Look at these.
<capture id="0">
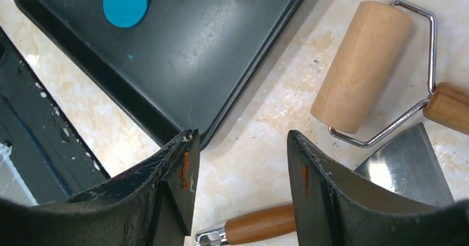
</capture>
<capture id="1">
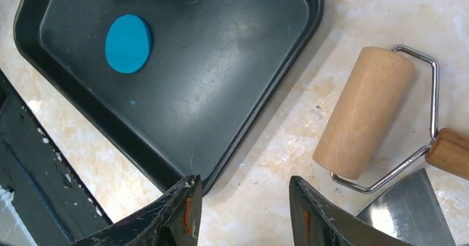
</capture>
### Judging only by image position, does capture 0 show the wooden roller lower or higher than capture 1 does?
higher

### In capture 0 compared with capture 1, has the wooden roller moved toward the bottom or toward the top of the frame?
toward the top

